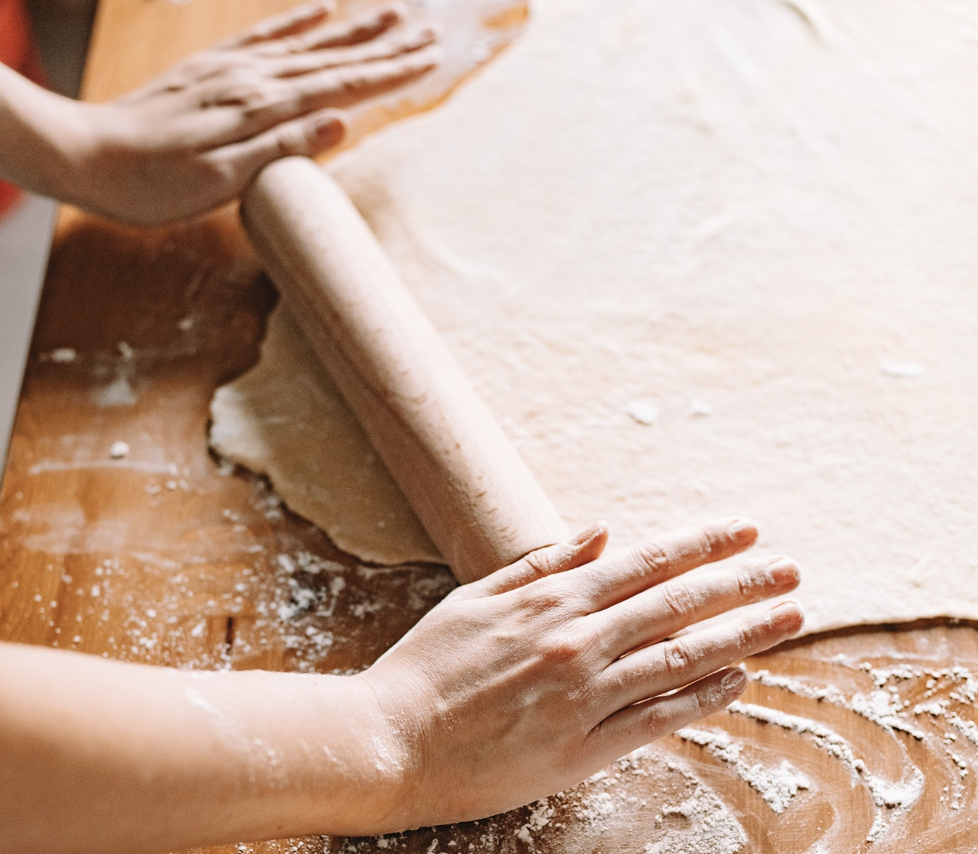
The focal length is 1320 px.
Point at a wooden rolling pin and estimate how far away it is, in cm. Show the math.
Pixel: (397, 372)
Opposite edges: (265, 169), (514, 560)
Apparent span = √((514 - 265)² + (560 - 169)²) = 464 px
Real span ≈ 21.0 cm
Depth = focal length × real span / apparent span = 1320 × 21.0 / 464 = 59.7 cm
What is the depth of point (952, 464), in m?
0.60
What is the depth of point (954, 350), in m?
0.64
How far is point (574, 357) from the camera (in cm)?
65.3
